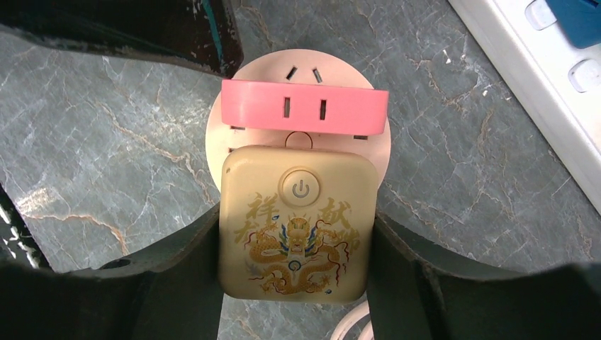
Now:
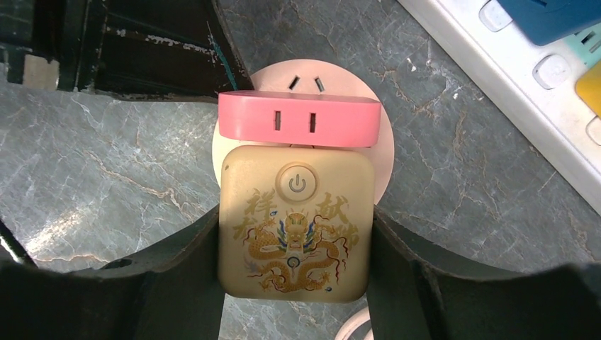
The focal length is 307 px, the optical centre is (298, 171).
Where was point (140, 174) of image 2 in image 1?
[156, 134]
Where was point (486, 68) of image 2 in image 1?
[524, 65]
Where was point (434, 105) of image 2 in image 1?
[463, 100]
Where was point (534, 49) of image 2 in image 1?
[573, 51]
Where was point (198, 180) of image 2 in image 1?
hidden
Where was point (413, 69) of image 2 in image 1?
[448, 61]
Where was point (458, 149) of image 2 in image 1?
[482, 145]
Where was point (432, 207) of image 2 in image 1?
[451, 200]
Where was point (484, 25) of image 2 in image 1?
[529, 22]
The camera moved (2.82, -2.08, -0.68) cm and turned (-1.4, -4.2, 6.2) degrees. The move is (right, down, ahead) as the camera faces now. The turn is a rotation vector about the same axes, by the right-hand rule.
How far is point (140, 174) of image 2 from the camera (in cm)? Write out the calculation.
Match in image 1: (156, 134)
Lens distortion: small
With the camera's turn undone = (156, 134) rotated by (1.4, 4.2, -6.2) degrees = (179, 142)
Parallax in x = 179 − 140 = 39 px
Pixels from centre = 179 − 298 = -119 px
Depth = (focal length × move right − pixels from centre × move ahead) / parallax = (307 × 2.82 − (-119) × (-0.68)) / 39 = (865.74 − 80.92) / 39 = 784.82 / 39 = 20.1 cm
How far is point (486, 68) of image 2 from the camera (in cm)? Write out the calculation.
Match in image 1: (524, 65)
Lens distortion: small
With the camera's turn undone = (524, 65) rotated by (1.4, 4.2, -6.2) degrees = (549, 23)
Parallax in x = 549 − 486 = 63 px
Pixels from centre = 549 − 298 = 251 px
Depth = (focal length × move right − pixels from centre × move ahead) / parallax = (307 × 2.82 − 251 × (-0.68)) / 63 = (865.74 − (-170.68)) / 63 = 1036.42 / 63 = 16.5 cm
